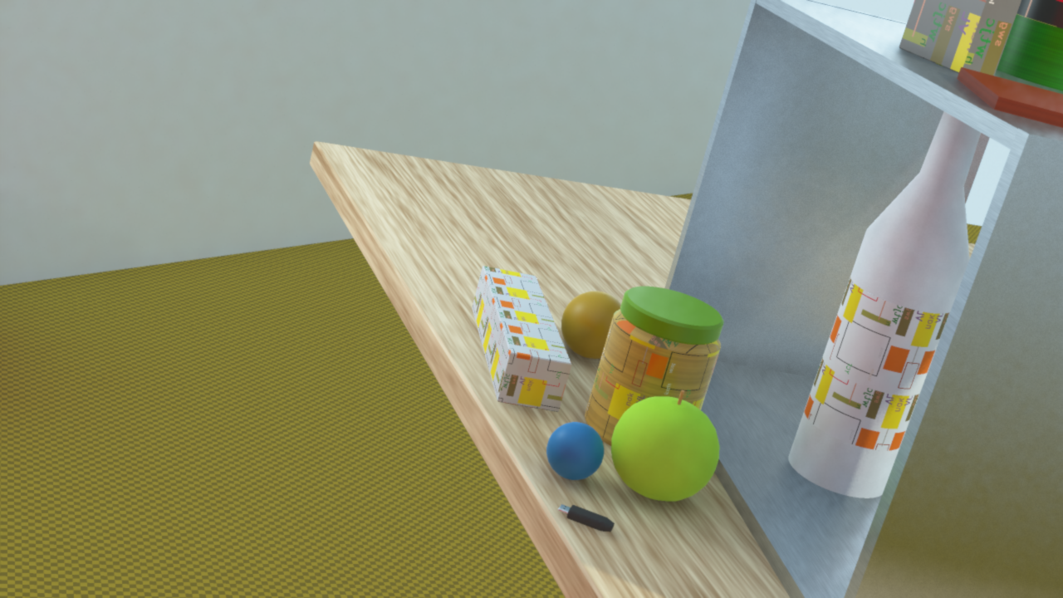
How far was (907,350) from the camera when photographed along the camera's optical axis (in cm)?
102.1

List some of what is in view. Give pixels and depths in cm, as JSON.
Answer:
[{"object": "box", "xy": [520, 340], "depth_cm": 110.4}, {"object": "plug", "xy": [587, 517], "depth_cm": 93.4}]

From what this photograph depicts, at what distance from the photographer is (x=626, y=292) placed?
1.060 metres

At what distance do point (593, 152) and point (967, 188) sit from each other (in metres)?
4.019

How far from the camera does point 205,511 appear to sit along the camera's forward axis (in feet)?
8.726

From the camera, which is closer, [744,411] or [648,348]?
[648,348]

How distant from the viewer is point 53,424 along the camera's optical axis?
2.819 m

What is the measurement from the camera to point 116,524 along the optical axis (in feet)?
8.343

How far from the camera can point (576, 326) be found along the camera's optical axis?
119.4 centimetres

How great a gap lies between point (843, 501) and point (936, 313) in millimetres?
153

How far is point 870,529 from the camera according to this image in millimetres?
830

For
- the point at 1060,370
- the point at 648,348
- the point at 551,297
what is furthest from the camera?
the point at 551,297

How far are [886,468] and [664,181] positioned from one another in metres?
4.735

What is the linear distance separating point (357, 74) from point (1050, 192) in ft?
11.292

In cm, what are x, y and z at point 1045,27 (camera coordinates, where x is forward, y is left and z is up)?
(98.4, -35.2, 18.5)

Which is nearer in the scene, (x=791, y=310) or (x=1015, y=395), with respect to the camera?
(x=1015, y=395)

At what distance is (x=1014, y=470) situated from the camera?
2.691ft

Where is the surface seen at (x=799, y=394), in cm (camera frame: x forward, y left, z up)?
(123.6, -23.0, -8.2)
